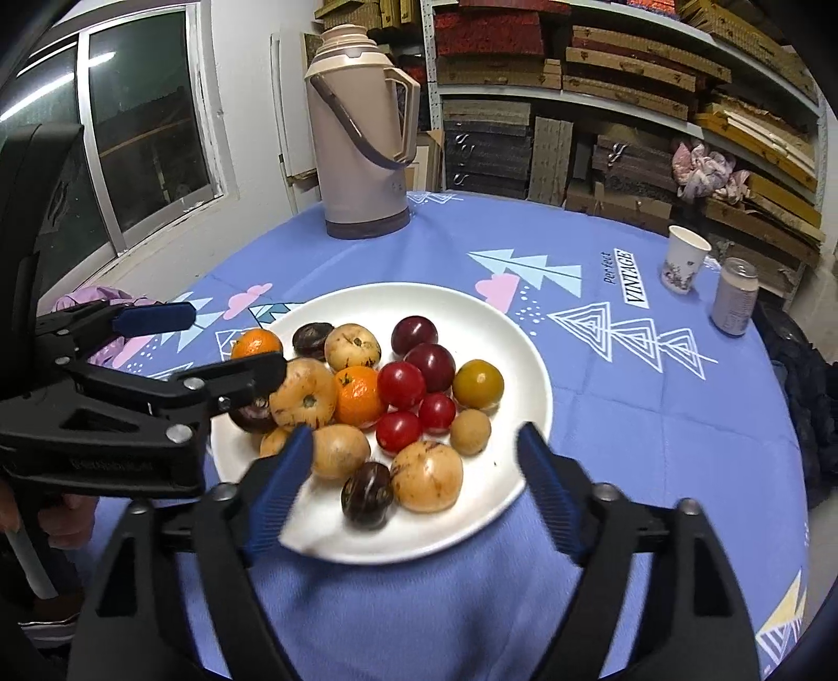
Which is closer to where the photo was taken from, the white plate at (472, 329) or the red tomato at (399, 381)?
the red tomato
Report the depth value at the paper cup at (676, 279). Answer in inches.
13.4 inches
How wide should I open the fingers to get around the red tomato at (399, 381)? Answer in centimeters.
3.2 centimeters
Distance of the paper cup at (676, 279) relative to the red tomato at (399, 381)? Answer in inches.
16.8 inches
